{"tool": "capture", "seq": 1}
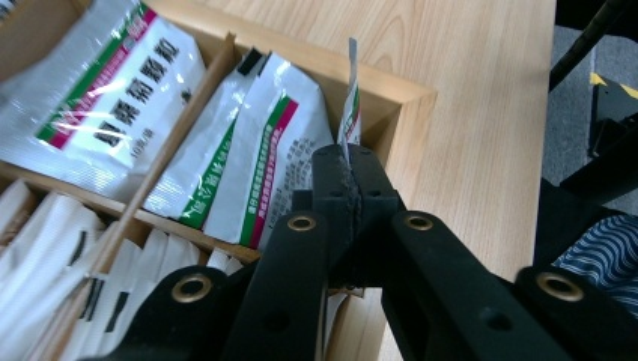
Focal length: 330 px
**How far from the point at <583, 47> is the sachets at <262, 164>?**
9.0 inches

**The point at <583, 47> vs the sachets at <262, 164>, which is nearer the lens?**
The sachets at <262, 164>

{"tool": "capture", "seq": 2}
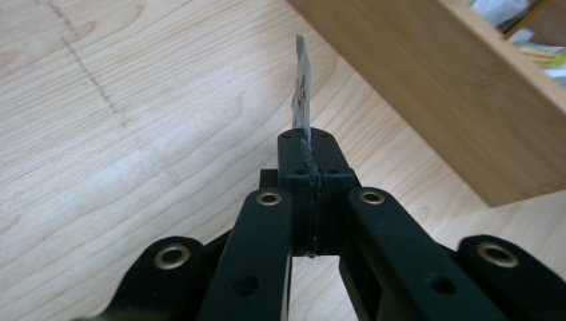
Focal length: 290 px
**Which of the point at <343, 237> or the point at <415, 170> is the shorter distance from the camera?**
The point at <343, 237>

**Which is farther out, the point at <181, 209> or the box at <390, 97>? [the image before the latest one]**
The box at <390, 97>

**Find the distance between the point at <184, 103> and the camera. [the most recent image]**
7.0 inches

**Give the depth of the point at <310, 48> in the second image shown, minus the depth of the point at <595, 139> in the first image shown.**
-32.0 inches

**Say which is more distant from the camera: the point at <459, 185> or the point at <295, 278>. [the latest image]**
The point at <459, 185>

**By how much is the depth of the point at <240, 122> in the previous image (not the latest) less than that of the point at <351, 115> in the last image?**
3.4 inches

